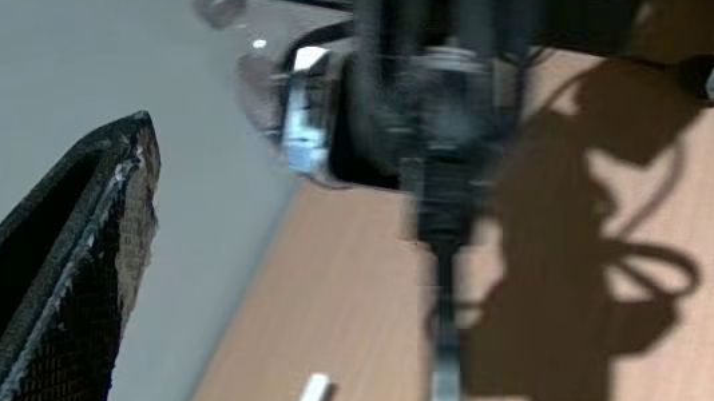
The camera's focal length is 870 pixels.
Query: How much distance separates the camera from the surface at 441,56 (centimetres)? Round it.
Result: Estimated at 17 cm.
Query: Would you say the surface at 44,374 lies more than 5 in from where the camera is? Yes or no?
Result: No
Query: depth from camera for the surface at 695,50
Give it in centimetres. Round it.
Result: It's 59 cm away.
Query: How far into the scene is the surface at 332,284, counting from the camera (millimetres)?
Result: The depth is 672 mm.
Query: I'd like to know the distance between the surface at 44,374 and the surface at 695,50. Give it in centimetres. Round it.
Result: About 59 cm apart.
